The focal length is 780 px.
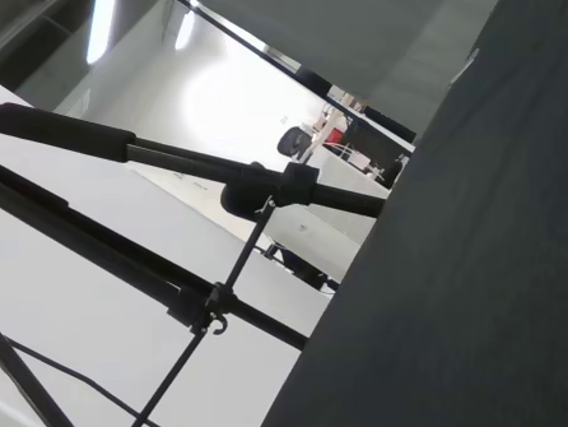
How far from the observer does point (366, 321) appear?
0.442 metres

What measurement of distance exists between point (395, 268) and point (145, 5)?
289.60 inches

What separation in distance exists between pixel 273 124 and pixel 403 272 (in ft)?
22.515

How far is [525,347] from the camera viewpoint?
22.5 centimetres

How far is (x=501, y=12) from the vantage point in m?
0.725

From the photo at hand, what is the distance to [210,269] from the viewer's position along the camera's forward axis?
244.0cm

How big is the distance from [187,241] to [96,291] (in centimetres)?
34.6

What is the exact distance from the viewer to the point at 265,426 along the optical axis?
539 millimetres

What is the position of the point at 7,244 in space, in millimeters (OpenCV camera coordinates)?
(-765, 84, 2224)

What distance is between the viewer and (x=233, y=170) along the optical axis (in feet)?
2.367

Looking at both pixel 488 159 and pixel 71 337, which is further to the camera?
pixel 71 337

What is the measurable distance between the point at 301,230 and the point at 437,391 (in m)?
2.472

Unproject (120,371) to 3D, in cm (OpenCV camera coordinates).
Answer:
(-44.1, 42.8, 215.2)

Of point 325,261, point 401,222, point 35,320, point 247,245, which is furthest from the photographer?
point 325,261

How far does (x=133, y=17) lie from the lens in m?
7.333

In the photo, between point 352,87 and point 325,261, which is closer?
point 352,87

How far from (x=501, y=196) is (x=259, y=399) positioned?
1.984 m

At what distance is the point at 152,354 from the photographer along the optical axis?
2.208m

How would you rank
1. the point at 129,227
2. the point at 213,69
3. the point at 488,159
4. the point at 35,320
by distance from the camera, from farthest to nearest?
the point at 213,69, the point at 129,227, the point at 35,320, the point at 488,159

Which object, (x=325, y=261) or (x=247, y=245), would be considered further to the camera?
(x=325, y=261)

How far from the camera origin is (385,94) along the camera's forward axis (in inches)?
94.96

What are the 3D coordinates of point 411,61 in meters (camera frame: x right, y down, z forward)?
(0.370, -0.440, 2.231)

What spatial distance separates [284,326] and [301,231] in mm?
1711
